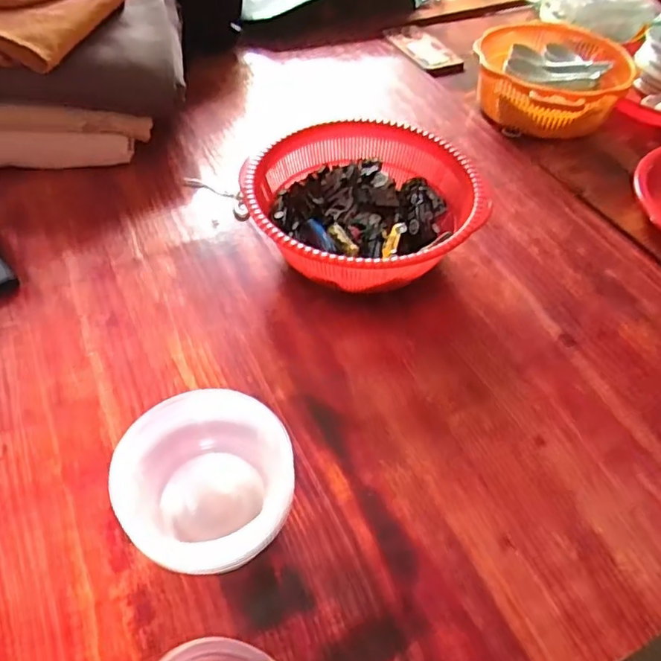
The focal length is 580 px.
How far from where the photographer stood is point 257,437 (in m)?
0.400

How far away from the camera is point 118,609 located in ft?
1.331

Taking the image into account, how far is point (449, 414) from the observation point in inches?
20.17

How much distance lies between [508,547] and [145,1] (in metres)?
0.760

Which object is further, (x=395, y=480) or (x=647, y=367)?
(x=647, y=367)

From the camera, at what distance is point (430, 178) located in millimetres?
653

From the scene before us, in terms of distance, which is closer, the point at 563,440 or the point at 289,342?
the point at 563,440

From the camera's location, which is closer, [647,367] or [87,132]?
[647,367]

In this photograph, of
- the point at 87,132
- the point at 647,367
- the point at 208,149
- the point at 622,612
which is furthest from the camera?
the point at 208,149

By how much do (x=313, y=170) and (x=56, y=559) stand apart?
455mm

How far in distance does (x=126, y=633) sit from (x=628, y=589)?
0.360 meters

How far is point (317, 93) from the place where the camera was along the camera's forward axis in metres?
0.908

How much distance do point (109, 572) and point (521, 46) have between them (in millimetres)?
852

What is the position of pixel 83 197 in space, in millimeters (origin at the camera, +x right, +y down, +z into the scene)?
(-298, -160, 700)

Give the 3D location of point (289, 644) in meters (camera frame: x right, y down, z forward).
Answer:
(-0.028, 0.215, 0.398)

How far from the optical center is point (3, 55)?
0.629 meters

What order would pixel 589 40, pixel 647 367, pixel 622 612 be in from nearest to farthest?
pixel 622 612
pixel 647 367
pixel 589 40

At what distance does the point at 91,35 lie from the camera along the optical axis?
2.238ft

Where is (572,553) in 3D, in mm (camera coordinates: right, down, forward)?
(183, 169, 441)

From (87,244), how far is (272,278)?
0.698 feet

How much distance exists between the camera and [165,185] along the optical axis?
718 millimetres

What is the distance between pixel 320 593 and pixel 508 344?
292 mm

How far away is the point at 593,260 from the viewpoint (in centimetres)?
64.4
